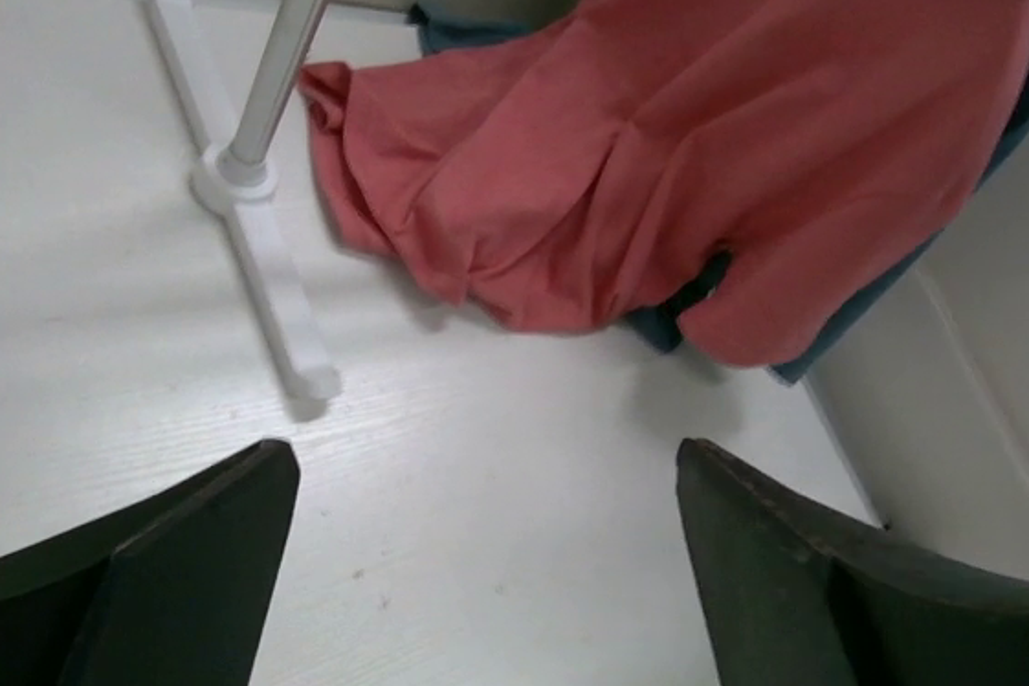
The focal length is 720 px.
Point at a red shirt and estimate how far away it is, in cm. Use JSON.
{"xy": [787, 96], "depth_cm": 57.8}
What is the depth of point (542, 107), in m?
0.675
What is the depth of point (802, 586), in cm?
8.8
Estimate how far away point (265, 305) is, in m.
0.512
